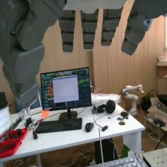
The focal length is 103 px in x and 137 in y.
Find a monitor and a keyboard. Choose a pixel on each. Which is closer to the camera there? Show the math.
Monitor: at (66, 89), depth ~ 111.8 cm
Keyboard: at (59, 125), depth ~ 97.4 cm
Compare the depths: 97.4 < 111.8
Answer: keyboard
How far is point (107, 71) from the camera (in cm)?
273.8
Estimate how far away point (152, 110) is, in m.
2.239
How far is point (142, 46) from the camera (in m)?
2.876
